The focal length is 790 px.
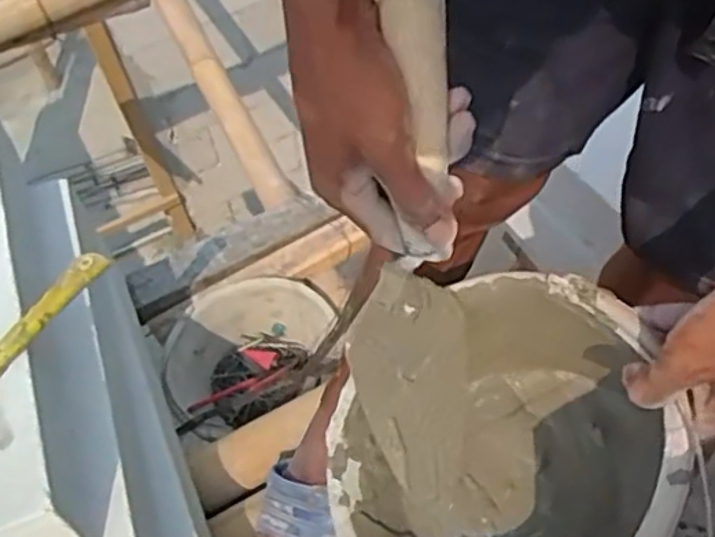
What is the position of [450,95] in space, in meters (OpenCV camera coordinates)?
(0.050, -0.091, 0.422)

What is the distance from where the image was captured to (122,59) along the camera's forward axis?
2252 millimetres

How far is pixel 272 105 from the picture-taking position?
2643mm

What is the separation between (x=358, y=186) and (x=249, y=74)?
85.78 inches

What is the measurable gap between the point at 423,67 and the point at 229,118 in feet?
3.396

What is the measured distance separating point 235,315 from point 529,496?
0.699 m

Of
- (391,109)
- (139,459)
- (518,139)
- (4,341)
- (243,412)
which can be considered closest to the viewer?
(391,109)

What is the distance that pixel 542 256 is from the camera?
1000 mm

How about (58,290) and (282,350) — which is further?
(282,350)

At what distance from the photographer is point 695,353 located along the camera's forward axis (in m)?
0.402

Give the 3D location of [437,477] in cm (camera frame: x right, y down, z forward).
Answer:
(5.2, 13.6, 50.1)

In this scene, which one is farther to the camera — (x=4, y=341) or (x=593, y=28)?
(x=4, y=341)

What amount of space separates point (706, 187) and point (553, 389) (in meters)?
0.188

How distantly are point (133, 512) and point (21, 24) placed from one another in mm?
1111

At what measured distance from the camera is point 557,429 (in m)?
0.603

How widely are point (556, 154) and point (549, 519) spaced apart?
0.885 feet

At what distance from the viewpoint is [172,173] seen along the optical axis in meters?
2.768

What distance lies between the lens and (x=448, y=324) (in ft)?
1.652

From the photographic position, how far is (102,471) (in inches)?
27.97

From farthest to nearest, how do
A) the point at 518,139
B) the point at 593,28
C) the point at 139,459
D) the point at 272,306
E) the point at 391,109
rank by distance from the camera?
the point at 272,306 > the point at 139,459 > the point at 518,139 > the point at 593,28 > the point at 391,109

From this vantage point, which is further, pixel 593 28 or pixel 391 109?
pixel 593 28

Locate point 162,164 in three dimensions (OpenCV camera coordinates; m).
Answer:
(-0.663, -0.351, 2.748)

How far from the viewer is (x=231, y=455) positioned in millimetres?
937
